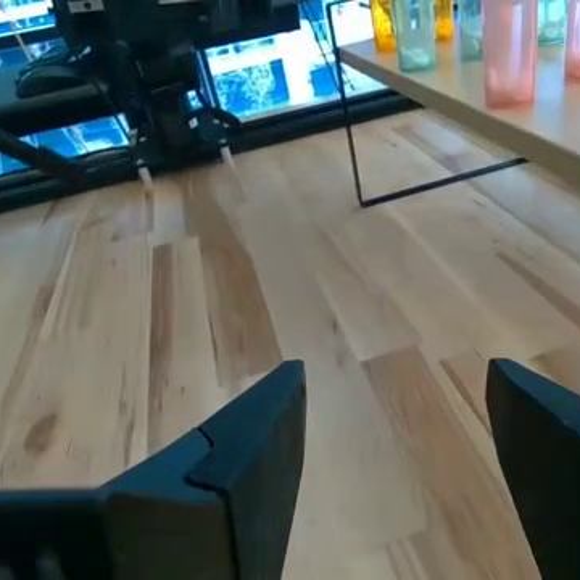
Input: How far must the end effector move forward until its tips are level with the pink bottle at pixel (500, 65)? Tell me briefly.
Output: About 6.0 inches.
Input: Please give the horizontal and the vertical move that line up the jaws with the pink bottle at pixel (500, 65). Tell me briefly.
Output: Shift it 2.1 inches right and 2.7 inches up.
